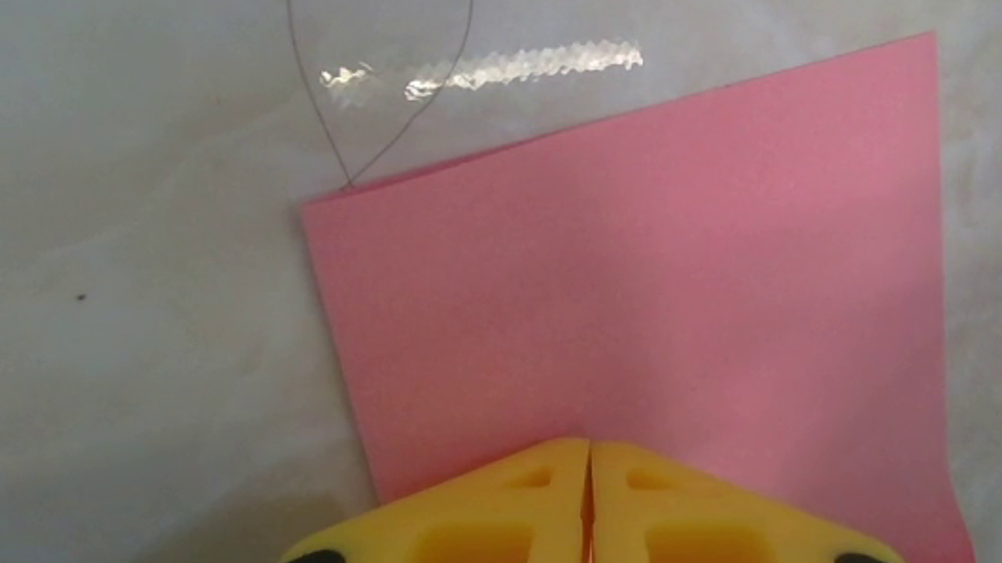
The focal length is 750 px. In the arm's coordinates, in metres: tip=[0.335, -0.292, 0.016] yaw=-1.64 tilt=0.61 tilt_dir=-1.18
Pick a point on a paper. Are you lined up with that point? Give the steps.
Paper: pixel (696, 278)
Where the gripper would land, going straight down: (589, 473)
Gap right in the picture ≈ 0.015 m
Gap up in the picture ≈ 0.023 m
Picture right, in the arm's axes = (cos(yaw), sin(yaw)) = (cos(-1.64), sin(-1.64)) = (-0.069, -0.998)
Picture up, in the arm's axes = (-sin(yaw), cos(yaw)) = (0.998, -0.069)
Move = gap right × picture right + gap up × picture up = 0.015 × (-0.069, -0.998) + 0.023 × (0.998, -0.069) = (0.022, -0.017) m
Goal = tip + move = (0.335, -0.292) + (0.022, -0.017) = (0.357, -0.309) m
Distance to move = √(0.022² + (-0.017)²) = 0.028 m
Lined up (within 0.02 m)? 0.028 ≥ 0.02, so no
